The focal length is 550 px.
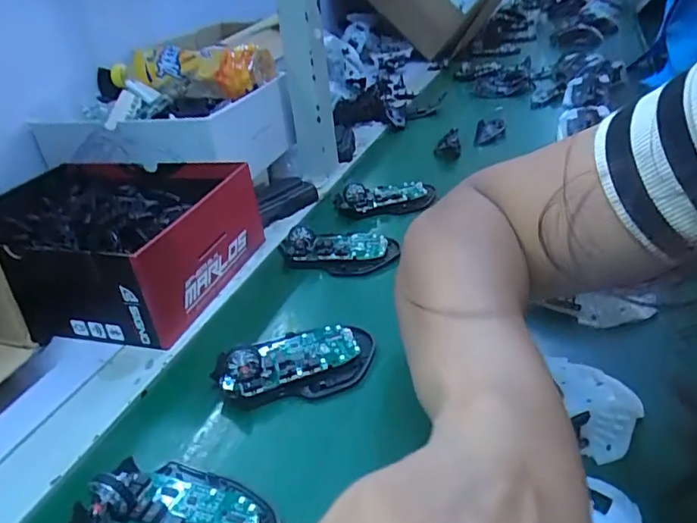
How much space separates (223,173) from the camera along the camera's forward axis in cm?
55.6

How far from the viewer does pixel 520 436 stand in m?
0.172

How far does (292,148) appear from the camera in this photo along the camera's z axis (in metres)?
0.697

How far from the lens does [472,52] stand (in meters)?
1.139

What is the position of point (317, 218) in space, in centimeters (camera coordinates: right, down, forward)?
(-3.5, -4.8, 61.9)

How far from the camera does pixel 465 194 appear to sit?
0.337 meters

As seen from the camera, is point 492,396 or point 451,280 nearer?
point 492,396

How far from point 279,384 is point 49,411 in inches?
6.90

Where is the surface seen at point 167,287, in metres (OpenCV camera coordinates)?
(-0.147, 0.021, 0.447)

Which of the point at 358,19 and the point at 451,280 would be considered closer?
the point at 451,280

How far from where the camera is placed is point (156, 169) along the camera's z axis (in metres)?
0.589

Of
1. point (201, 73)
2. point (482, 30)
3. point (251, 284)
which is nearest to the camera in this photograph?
point (251, 284)

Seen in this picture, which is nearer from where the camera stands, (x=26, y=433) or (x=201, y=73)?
(x=26, y=433)

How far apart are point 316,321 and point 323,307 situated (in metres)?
0.020

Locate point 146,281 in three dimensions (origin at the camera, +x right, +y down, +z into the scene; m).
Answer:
(-0.155, 0.015, 0.423)

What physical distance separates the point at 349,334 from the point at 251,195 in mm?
214

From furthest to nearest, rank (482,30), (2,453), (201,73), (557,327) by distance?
1. (482,30)
2. (201,73)
3. (2,453)
4. (557,327)

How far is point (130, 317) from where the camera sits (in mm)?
440

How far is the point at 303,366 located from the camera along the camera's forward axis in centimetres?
39.2

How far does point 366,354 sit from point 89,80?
517 millimetres

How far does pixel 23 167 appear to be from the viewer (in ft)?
2.132

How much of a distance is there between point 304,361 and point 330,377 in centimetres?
2.3

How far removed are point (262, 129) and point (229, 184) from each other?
0.138 metres
